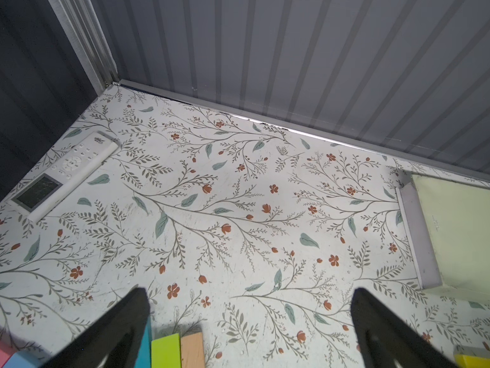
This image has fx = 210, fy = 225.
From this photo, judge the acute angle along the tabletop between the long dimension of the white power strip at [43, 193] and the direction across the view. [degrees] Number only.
62
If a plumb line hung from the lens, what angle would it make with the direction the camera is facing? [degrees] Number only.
32
